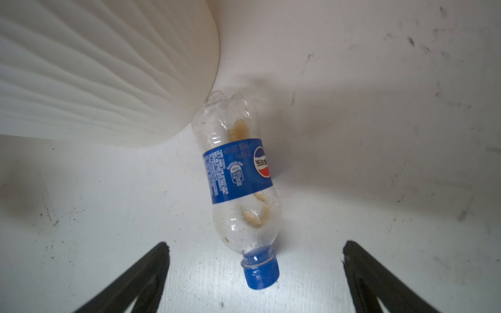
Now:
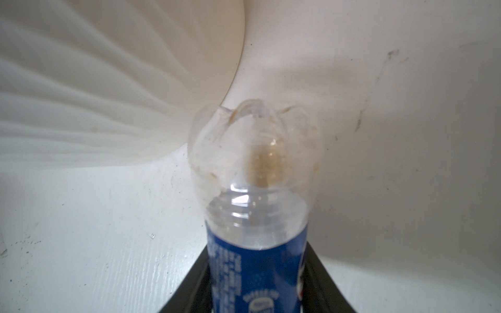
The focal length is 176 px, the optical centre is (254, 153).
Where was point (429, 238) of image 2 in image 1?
[339, 165]
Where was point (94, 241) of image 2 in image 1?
[124, 202]
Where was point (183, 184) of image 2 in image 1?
[184, 155]
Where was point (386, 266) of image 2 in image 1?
[314, 187]
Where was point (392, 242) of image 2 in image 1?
[317, 171]
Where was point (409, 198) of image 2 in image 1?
[325, 143]
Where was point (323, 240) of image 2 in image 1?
[276, 177]
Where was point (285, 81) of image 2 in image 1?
[246, 80]
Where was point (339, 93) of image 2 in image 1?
[280, 83]
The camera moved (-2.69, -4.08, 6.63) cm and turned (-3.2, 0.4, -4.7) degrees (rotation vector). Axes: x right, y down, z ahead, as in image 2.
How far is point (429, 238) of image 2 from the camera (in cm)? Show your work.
Match in image 1: (339, 165)
Lens distortion: small, but non-square pixels can throw off triangulation
Depth ≈ 10.8 cm
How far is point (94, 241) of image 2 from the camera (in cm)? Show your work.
Match in image 1: (124, 202)
Lens distortion: small, but non-square pixels can throw off triangulation
Depth ≈ 15.6 cm
